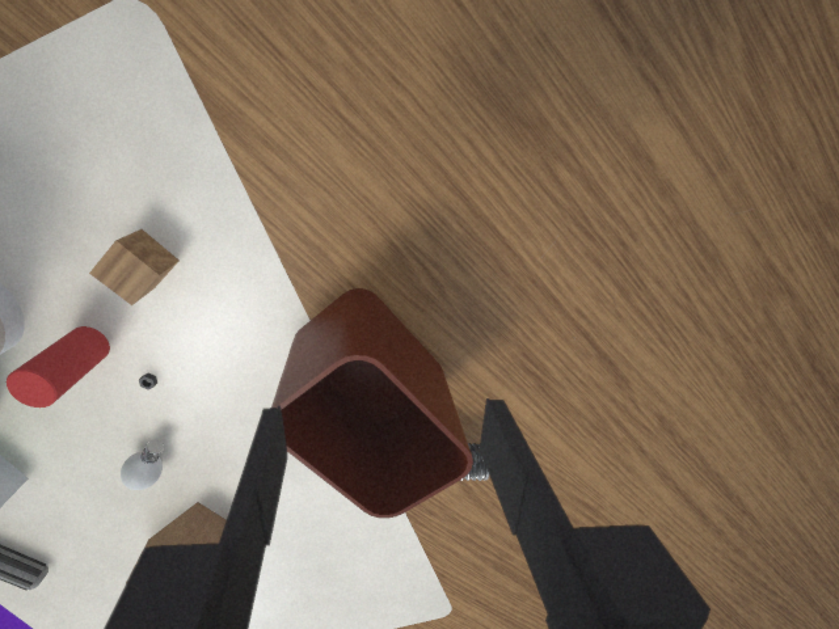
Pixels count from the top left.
The camera is separated from the bin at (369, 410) by 11.1 inches.
For the fingertips to be even with the cube at (134, 266), the arm must advance 4.4 inches.
In the plane at right angles to the fingers, the tool must move to align with the cube at (134, 266) by 5.0 inches left and 0.6 inches up.
The side of the gripper that the bulb at (143, 467) is on is the left.
Centering the claw on the spot at pixel (152, 11) means moving it 4.0 inches left and 5.1 inches up.
